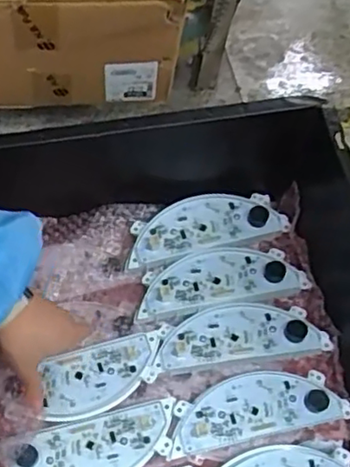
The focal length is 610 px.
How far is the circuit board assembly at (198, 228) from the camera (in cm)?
67.7
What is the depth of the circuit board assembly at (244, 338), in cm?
62.3
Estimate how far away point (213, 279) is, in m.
0.64
